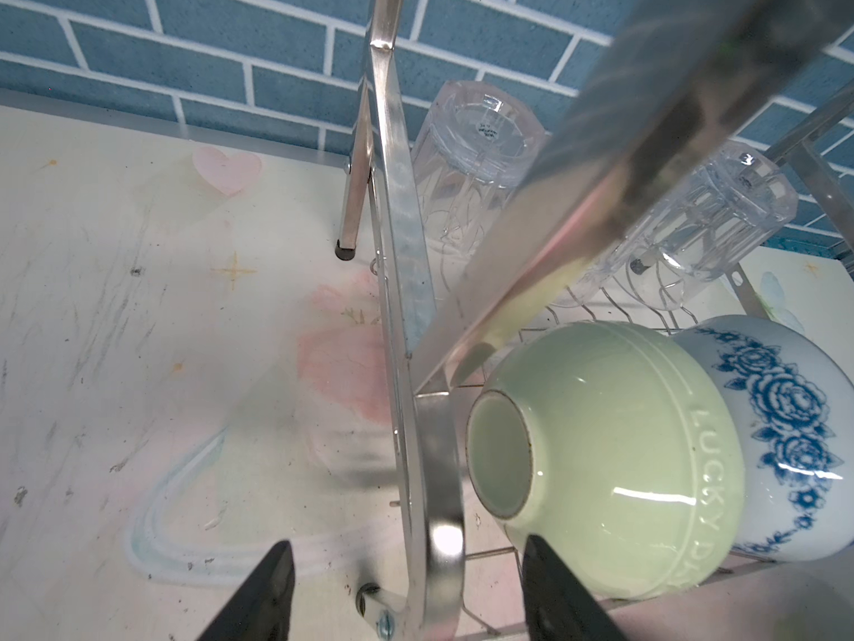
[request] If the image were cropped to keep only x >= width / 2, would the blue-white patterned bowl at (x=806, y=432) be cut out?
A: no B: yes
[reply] A: no
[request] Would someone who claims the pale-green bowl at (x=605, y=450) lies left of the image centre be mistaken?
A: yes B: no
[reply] A: yes
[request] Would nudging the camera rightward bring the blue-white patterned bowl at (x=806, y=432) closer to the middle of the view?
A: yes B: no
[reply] A: yes
